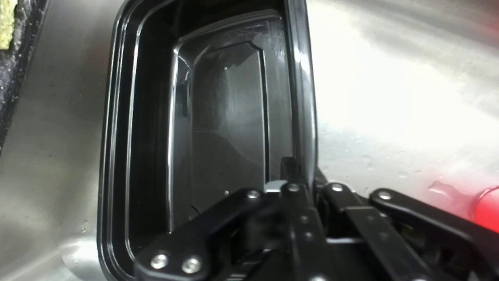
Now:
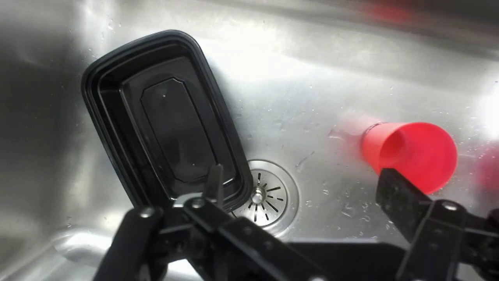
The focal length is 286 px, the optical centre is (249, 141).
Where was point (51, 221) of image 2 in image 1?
[64, 223]
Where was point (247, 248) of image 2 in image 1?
on the gripper
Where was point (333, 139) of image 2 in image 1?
[434, 194]
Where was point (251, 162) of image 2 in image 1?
hidden
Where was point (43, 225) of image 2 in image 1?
[54, 226]
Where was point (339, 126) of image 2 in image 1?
[446, 179]
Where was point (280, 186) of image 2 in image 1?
hidden
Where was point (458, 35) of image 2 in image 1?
out of view
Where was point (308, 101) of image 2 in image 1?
[411, 140]
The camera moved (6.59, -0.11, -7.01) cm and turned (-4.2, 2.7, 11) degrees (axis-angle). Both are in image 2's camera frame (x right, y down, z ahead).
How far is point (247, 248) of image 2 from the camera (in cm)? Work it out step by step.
Match in image 1: it moves with the camera, so can't triangulate
Depth by eye ≈ 8.3 cm
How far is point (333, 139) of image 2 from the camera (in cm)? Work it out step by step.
Match in image 1: (434, 194)
Lens distortion: small
Corrected for the turn = (434, 194) rotated by (4.2, -2.7, -11) degrees = (419, 138)
Disparity in x = 419 - 333 = 86 px
Pixels from centre = 419 - 249 = 170 px
Depth = (focal length × move right - pixels from centre × move ahead) / disparity = (286 × 6.59 - 170 × (-7.01)) / 86 = (1884.74 - (-1191.7)) / 86 = 3076.44 / 86 = 35.8 cm
